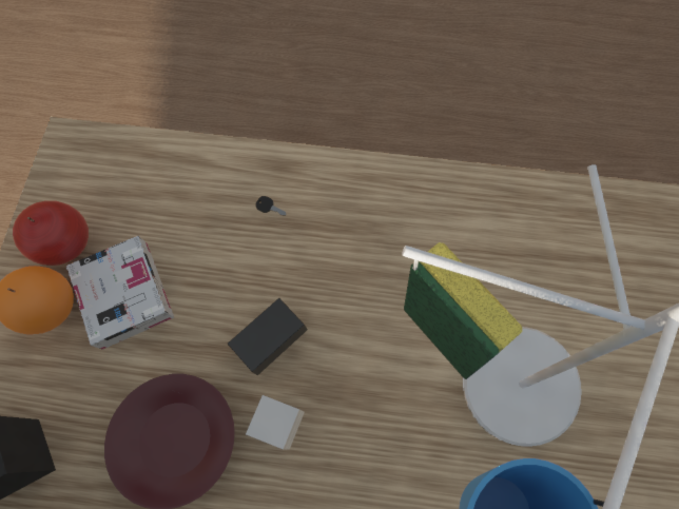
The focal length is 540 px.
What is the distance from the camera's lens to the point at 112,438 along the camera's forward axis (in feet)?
2.094

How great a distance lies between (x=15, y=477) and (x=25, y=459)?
1.9 cm

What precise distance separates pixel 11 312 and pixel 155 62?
1339mm

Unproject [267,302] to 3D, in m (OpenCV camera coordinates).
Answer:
(-0.090, 0.061, 0.697)

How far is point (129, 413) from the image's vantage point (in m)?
0.650

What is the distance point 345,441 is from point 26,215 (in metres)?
0.462

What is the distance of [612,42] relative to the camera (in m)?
1.696

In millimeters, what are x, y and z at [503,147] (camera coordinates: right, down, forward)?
(492, -322, 1595)

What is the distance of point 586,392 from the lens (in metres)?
0.630

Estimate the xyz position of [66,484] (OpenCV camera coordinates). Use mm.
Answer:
(-306, 260, 642)

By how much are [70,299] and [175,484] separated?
0.252 metres

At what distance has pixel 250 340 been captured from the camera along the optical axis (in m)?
0.649

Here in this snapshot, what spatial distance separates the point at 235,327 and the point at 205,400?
0.094 m

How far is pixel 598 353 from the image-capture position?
0.398m

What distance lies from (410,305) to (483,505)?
14.5cm

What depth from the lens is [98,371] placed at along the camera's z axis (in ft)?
2.243

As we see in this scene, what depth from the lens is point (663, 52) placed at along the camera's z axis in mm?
1671

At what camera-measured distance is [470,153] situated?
5.235 feet
